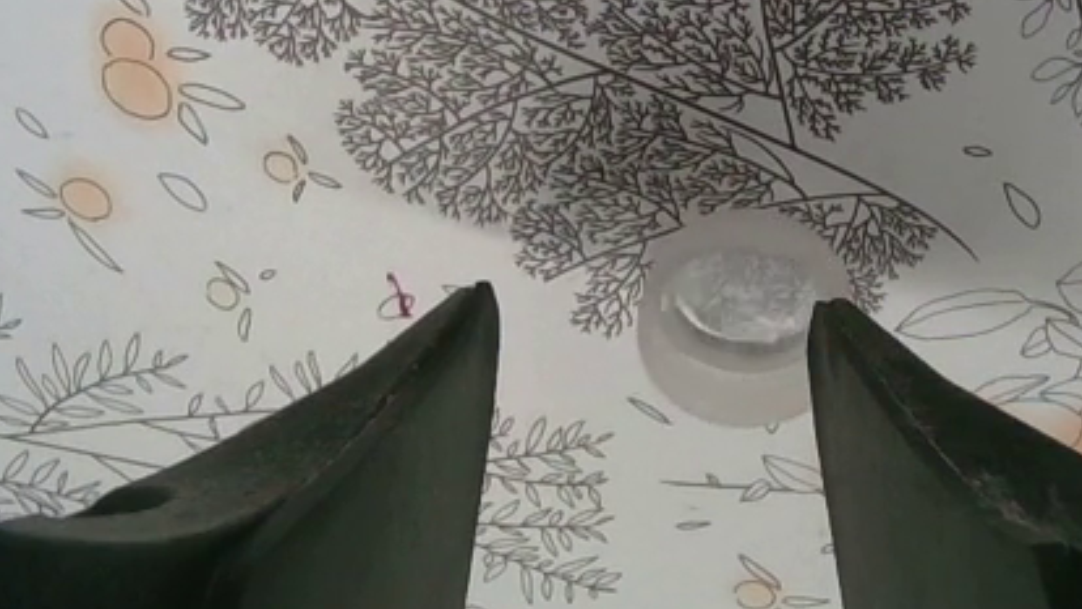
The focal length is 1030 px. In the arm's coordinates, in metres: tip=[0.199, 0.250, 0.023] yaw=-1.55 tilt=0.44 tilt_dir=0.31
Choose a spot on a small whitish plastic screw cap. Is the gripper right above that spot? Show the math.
Small whitish plastic screw cap: at (738, 283)
Where the gripper would land: (664, 264)
Gap right in the picture: about 0.011 m
Gap up in the picture: about -0.002 m
Picture right, in the arm's axes = (cos(yaw), sin(yaw)) = (cos(-1.55), sin(-1.55)) = (0.021, -1.000)
Picture up, in the arm's axes = (-sin(yaw), cos(yaw)) = (1.000, 0.021)
Move = gap right * picture right + gap up * picture up = 0.011 * (0.021, -1.000) + (-0.002) * (1.000, 0.021) = (-0.002, -0.011) m
Goal = tip + move = (0.199, 0.250) + (-0.002, -0.011) = (0.197, 0.239) m
Distance to move = sqrt((-0.002)^2 + (-0.011)^2) = 0.011 m
Lined up (within 0.02 m)? 0.011 < 0.02, so yes
